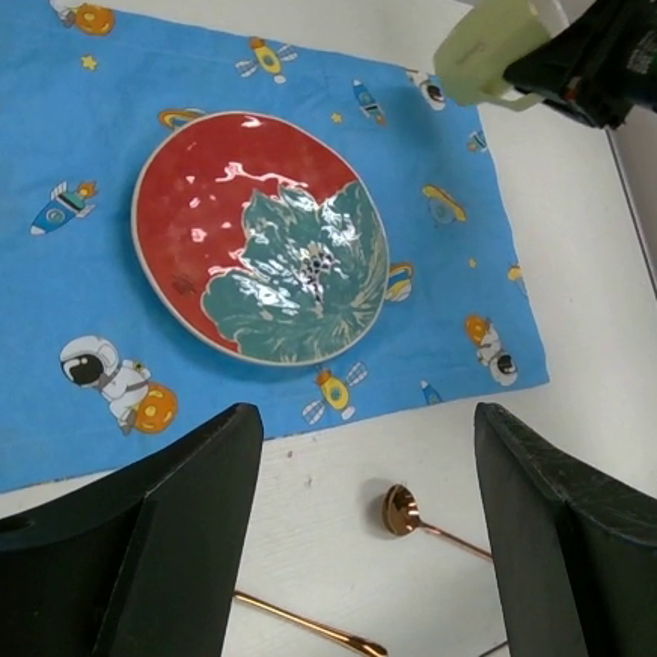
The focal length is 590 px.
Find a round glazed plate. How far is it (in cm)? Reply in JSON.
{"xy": [256, 228], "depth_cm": 47.9}
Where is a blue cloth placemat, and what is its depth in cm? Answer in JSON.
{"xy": [39, 100], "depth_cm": 41.8}
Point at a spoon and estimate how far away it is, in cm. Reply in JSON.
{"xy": [401, 510], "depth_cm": 47.9}
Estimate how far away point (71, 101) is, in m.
0.430
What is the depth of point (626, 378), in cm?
71.7
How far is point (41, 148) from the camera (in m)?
0.411
